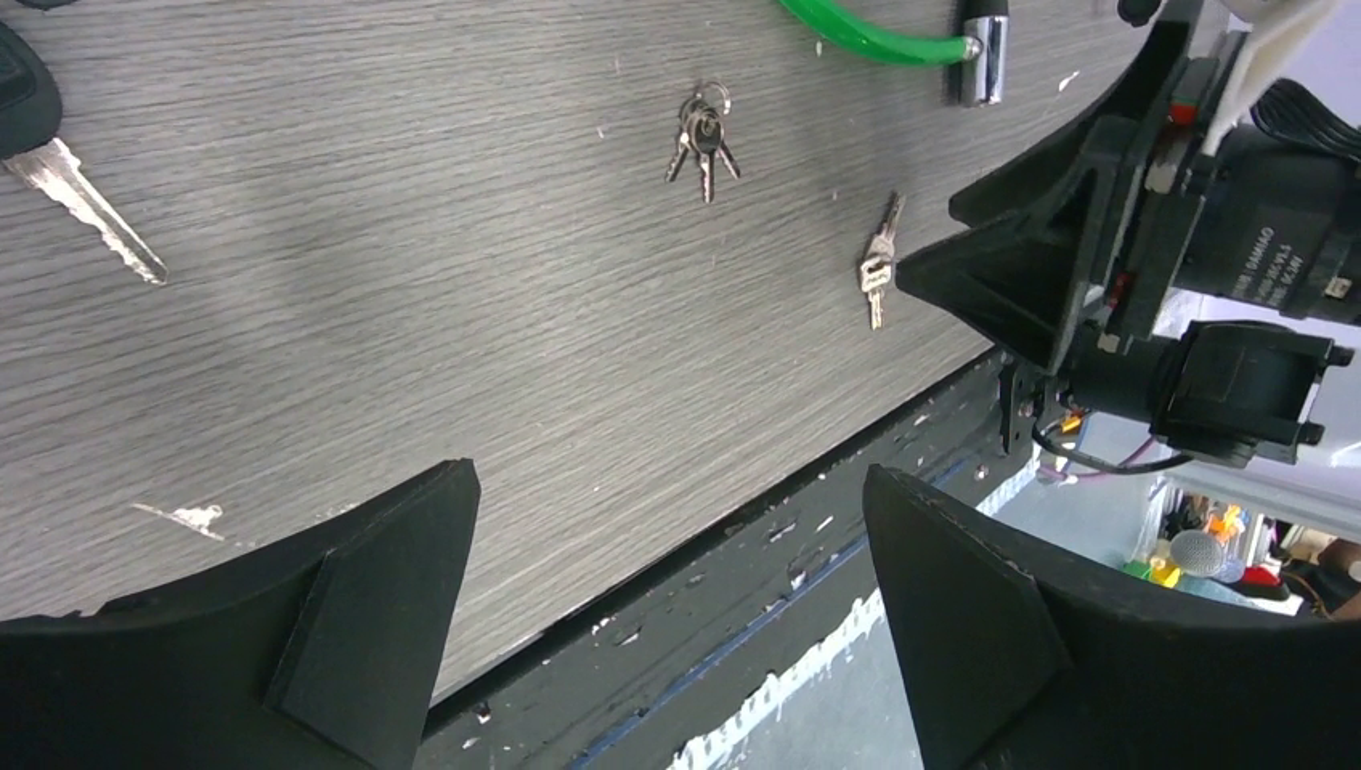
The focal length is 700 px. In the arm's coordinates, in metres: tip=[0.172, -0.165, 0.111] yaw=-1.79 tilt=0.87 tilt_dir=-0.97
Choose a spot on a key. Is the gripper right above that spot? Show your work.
Key: at (40, 161)
Spot straight below the gripper: (470, 373)
Gap right in the image ≈ -0.094 m
Gap up in the image ≈ 0.064 m
Image right, in the arm's axes = (cos(yaw), sin(yaw)) = (cos(-1.79), sin(-1.79)) = (-0.217, -0.976)
Image up, in the arm's axes = (-sin(yaw), cos(yaw)) = (0.976, -0.217)
Move = gap right × image right + gap up × image up = -0.094 × (-0.217, -0.976) + 0.064 × (0.976, -0.217) = (0.083, 0.078) m
New position = tip + move = (0.172, -0.165) + (0.083, 0.078) = (0.255, -0.087) m
Length of the move = √(0.083² + 0.078²) = 0.114 m
Lined up (within 0.02 m)? 0.114 ≥ 0.02, so no
